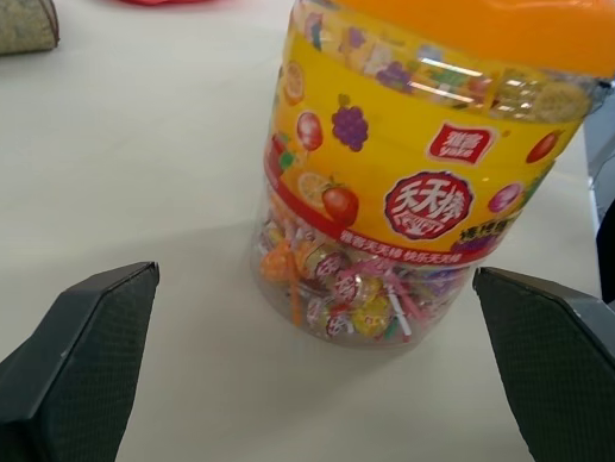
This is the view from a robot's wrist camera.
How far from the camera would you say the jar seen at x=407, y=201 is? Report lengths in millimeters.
179 millimeters
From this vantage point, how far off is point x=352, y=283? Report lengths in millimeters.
220 millimeters
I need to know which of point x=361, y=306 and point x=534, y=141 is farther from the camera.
point x=361, y=306
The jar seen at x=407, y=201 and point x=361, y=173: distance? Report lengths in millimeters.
21 millimeters
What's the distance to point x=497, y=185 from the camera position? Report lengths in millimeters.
176 millimeters
